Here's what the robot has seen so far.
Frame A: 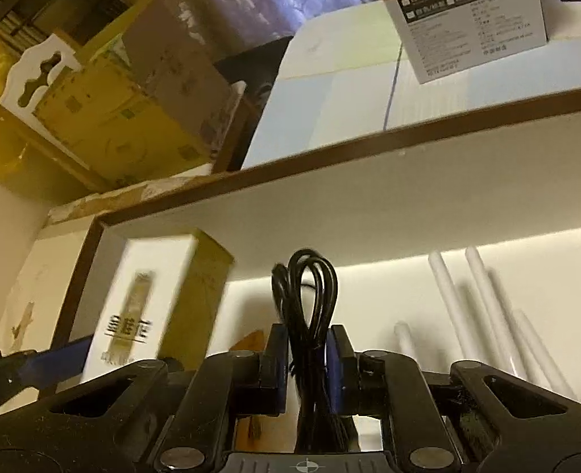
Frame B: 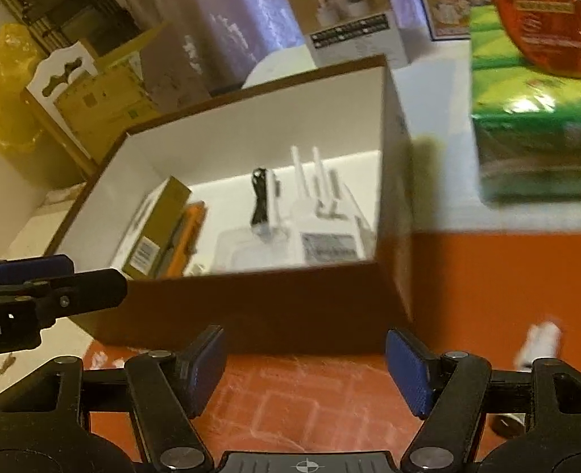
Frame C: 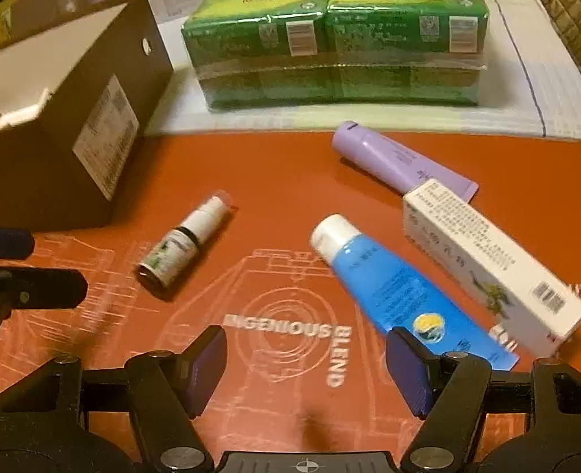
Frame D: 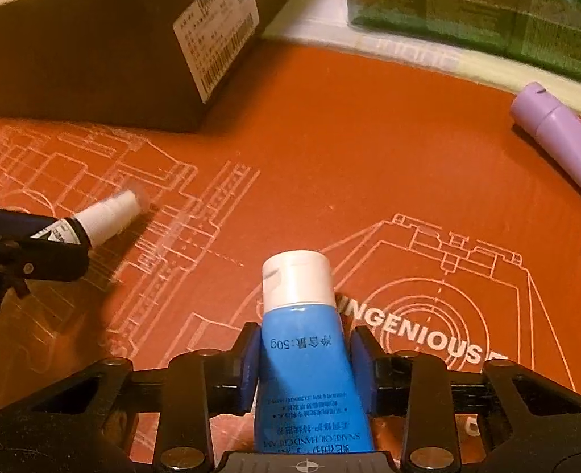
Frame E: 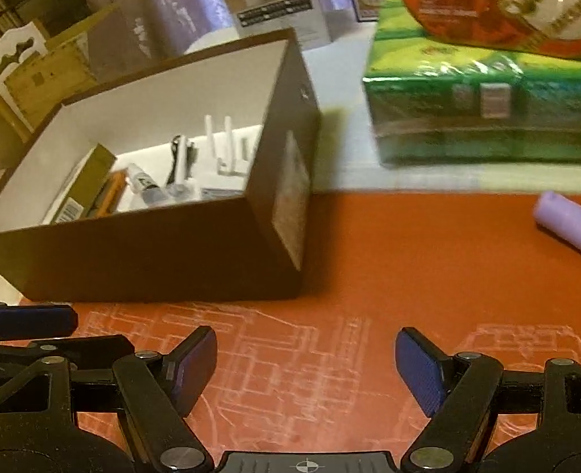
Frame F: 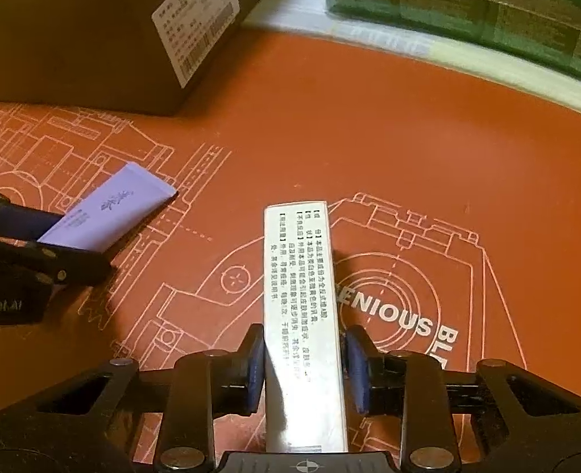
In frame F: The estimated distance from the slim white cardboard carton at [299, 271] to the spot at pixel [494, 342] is 9.8 centimeters.
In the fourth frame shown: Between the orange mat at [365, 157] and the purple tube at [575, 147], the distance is 12.2 centimeters.
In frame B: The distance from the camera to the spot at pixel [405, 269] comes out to 30.5 centimeters.
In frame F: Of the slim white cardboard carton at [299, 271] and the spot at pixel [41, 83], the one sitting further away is the spot at pixel [41, 83].
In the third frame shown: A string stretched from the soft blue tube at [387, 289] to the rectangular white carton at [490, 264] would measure 6.1 centimeters.
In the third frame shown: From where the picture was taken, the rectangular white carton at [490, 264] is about 20.9 centimeters away.
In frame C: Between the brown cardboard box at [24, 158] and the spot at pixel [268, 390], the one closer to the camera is the spot at pixel [268, 390].
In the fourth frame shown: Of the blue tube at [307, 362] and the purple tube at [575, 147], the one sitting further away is the purple tube.
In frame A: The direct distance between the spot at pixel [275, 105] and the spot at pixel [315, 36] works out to 11.7 centimeters.
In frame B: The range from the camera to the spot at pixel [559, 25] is 26.1 centimeters.
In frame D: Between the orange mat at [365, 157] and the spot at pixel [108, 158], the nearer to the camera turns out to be the orange mat at [365, 157].
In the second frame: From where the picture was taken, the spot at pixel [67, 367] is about 8.1 centimeters away.
